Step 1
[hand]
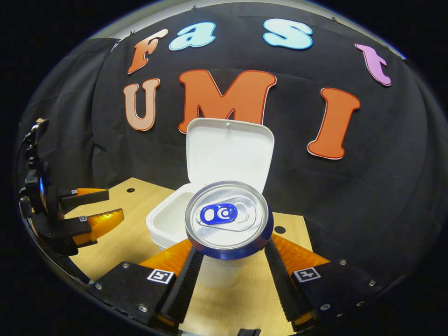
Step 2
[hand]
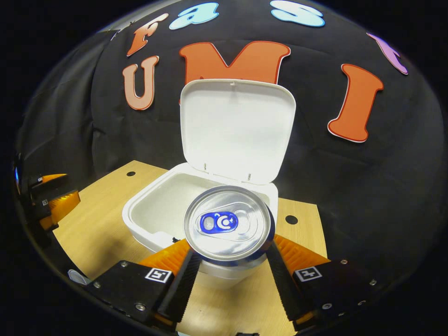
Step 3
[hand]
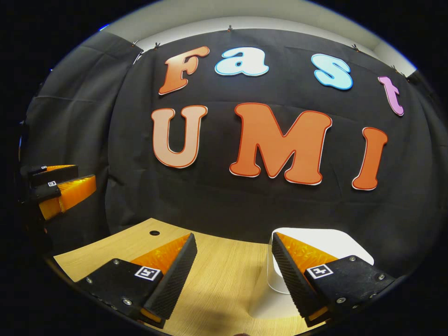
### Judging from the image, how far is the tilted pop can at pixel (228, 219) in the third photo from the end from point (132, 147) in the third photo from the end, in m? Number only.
0.863

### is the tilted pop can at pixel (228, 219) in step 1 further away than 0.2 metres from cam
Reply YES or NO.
NO

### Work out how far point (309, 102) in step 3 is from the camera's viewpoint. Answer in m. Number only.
0.406

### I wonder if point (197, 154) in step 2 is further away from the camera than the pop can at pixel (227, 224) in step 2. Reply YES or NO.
YES

